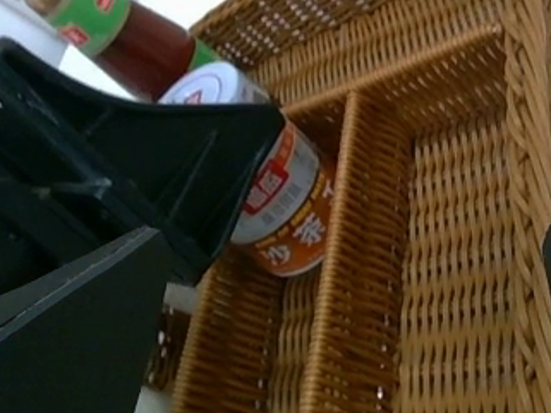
* **the point at (328, 304) behind the point at (174, 110) (depth):** 4 cm.
* **the point at (354, 293) behind the point at (11, 285) (depth):** 8 cm.
* **sensor-to-point at (352, 203) distance:** 31 cm.
* **sensor-to-point at (484, 317) distance:** 29 cm.
